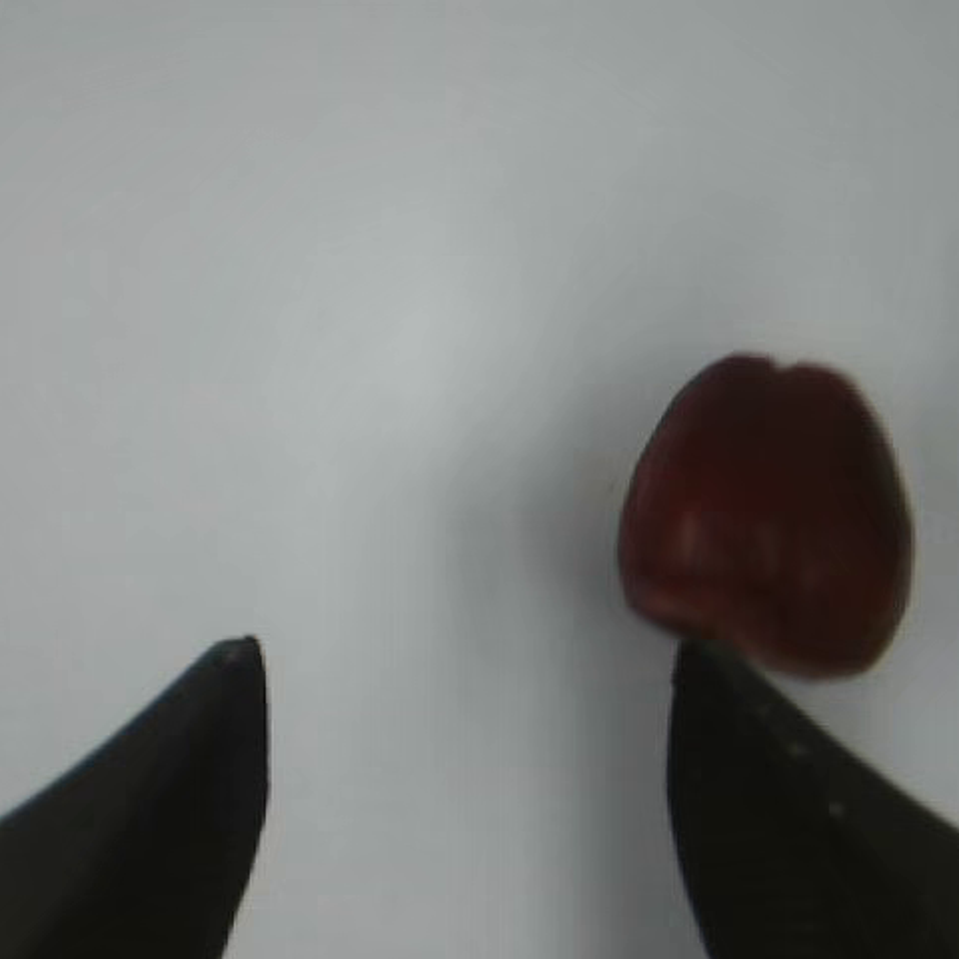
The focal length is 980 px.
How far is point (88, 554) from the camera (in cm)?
31.8
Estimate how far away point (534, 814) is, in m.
0.307
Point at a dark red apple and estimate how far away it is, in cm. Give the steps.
Pixel: (770, 518)
Edge pixels: (639, 460), (912, 559)
Size in pixels = √((912 − 639)² + (559 − 460)²) = 290 px
Physical size ≈ 7.3 cm
Depth = focal length × physical size / size in pixels = 980 × 7.3 / 290 = 24.7 cm
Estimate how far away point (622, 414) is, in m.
0.295
